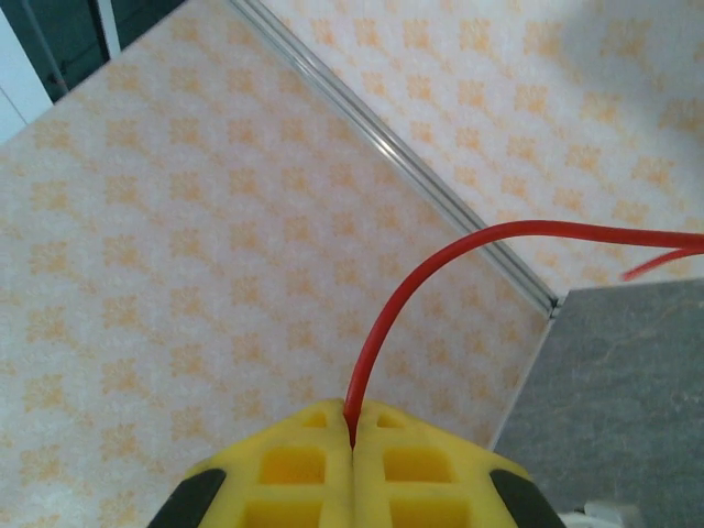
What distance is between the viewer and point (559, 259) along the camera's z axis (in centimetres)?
86.1

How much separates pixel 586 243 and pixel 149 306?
29.93 inches

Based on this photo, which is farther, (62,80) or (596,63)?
(62,80)

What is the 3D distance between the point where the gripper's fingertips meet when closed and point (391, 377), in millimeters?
739

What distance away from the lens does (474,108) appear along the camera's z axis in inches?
27.36

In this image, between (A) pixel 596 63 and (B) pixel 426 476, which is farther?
(A) pixel 596 63

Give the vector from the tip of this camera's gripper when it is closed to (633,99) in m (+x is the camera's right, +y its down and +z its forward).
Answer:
(0.351, -0.240, 0.448)

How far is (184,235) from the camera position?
699mm

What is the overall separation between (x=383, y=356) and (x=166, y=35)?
0.686m

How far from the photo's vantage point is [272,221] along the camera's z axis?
76.0 centimetres

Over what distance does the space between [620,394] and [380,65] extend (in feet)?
2.165

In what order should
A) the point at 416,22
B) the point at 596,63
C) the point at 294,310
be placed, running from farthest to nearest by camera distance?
the point at 294,310, the point at 416,22, the point at 596,63

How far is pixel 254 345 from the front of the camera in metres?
0.717

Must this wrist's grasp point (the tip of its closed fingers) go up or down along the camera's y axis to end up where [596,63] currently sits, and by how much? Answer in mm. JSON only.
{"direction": "up", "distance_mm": 282}

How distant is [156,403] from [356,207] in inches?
18.76

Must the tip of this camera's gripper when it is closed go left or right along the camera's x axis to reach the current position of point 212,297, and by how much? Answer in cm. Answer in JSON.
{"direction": "left", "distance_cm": 23.5}

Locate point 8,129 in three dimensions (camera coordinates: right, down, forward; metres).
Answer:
(-1.885, -0.710, 2.307)

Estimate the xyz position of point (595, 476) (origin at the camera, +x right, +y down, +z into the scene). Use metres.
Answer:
(0.338, 0.306, 0.601)

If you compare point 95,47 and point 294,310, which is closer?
point 294,310

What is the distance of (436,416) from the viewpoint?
2.735 feet

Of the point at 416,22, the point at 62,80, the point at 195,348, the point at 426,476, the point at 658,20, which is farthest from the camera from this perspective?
the point at 62,80

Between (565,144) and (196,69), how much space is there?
62.6 centimetres

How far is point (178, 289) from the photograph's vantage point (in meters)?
0.684

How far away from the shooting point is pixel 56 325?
24.14 inches

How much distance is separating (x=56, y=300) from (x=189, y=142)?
1.045 ft

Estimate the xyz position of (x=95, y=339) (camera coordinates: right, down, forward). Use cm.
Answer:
(-38.5, 11.6, 62.9)

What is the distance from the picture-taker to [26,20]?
8.020 ft
